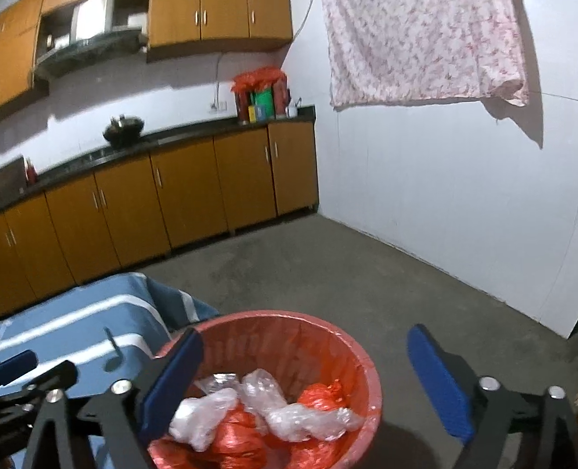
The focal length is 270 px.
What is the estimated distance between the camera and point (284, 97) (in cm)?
200.2

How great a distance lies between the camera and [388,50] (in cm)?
110.2

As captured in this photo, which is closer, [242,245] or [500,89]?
[500,89]

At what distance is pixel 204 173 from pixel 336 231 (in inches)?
37.67

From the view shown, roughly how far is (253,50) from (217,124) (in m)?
0.74

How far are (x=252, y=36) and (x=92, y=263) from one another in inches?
76.25

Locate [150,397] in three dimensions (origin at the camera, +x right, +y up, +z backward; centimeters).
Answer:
(-4.4, -4.9, -6.4)

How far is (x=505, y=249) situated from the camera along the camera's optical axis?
885 millimetres

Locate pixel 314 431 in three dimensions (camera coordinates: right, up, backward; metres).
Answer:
(0.024, -0.208, -0.232)

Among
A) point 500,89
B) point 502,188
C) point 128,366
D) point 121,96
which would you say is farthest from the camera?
point 121,96

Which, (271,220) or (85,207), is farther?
(271,220)

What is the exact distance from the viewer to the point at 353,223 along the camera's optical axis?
1.83 meters

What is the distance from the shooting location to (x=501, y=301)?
936 mm

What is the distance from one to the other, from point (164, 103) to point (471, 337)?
7.985ft

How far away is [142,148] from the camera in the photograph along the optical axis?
1.40 m

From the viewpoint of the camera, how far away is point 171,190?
5.155 feet

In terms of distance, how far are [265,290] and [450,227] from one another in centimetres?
95.6

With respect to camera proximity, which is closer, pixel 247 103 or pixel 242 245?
pixel 242 245

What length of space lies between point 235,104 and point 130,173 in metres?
1.11

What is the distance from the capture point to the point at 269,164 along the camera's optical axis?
183.6 centimetres

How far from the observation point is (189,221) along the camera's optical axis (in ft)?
5.57

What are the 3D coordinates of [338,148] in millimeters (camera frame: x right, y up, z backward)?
(324, 578, -1727)

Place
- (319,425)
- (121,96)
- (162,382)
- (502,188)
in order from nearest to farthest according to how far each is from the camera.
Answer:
(162,382)
(319,425)
(502,188)
(121,96)
